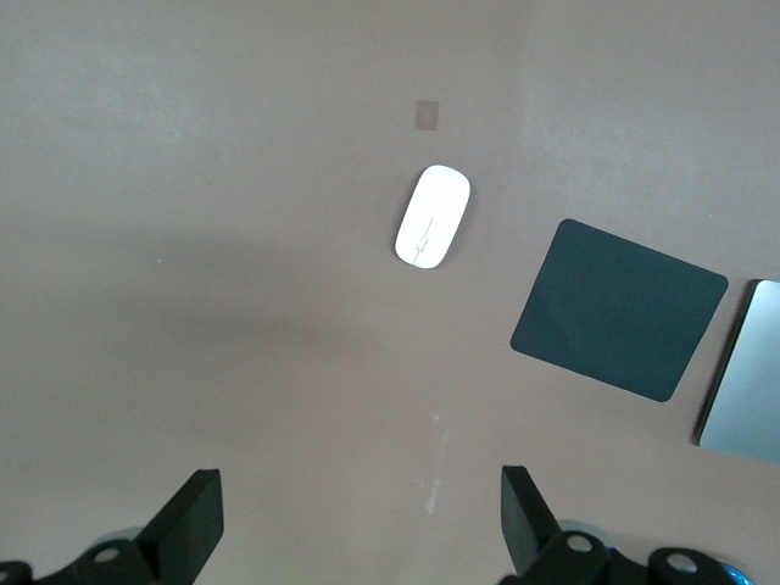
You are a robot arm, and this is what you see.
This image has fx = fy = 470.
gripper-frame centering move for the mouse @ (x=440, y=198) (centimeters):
6 right, 14 up
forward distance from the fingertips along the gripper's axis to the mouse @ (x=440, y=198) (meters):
0.36
